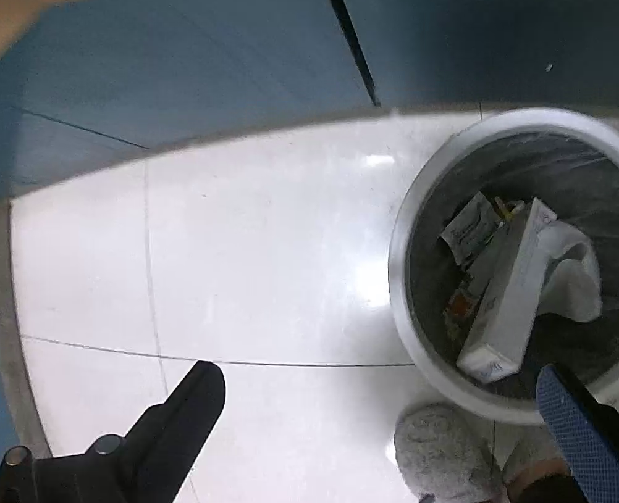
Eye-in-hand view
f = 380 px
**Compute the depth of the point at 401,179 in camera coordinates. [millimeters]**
Close to 432 millimeters.

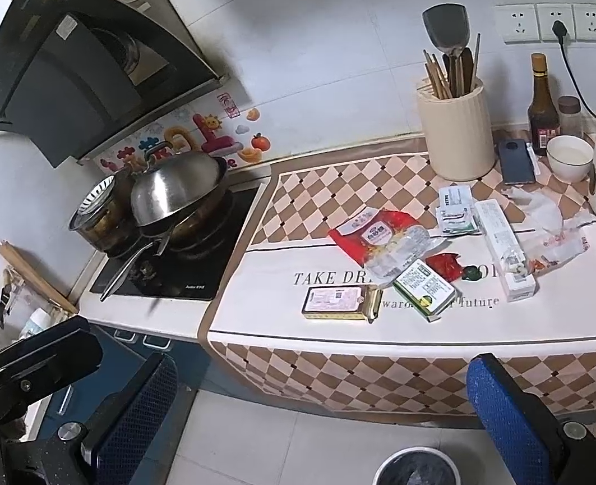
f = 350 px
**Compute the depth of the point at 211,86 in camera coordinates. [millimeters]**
Close to 801 millimeters.

